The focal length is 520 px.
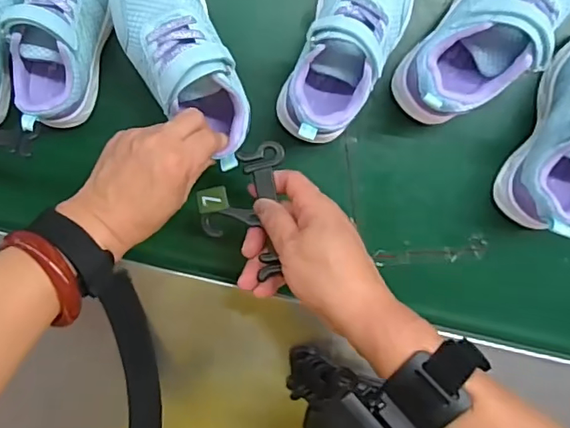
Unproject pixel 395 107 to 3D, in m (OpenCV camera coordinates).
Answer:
(0.089, -0.091, 0.461)

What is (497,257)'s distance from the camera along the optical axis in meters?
0.485

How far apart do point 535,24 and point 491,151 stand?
0.389 ft

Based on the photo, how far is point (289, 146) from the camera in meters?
0.451

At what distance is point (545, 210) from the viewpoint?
0.429 meters

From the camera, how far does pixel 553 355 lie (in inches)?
19.72

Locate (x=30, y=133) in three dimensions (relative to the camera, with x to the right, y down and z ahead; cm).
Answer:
(-20.0, -6.3, 38.2)

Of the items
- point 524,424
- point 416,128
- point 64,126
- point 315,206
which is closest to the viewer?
point 524,424

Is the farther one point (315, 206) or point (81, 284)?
point (315, 206)

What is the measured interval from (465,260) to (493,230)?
0.033 m

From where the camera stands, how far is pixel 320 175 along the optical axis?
46.0 cm

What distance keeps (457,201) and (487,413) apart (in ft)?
0.692

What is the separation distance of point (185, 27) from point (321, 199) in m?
0.155

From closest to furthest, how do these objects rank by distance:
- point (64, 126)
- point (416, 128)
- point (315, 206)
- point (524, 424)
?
point (524, 424)
point (315, 206)
point (64, 126)
point (416, 128)

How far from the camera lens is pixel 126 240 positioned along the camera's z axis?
13.78 inches

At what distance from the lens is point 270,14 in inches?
17.22

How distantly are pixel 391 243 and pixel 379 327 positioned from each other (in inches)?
6.22

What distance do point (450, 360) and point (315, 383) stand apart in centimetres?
15.2

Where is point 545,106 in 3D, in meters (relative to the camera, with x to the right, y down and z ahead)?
(0.200, -0.087, 0.457)

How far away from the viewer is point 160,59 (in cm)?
36.1

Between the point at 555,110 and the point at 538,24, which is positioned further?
the point at 555,110

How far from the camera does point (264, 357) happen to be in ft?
1.641

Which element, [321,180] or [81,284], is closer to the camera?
[81,284]
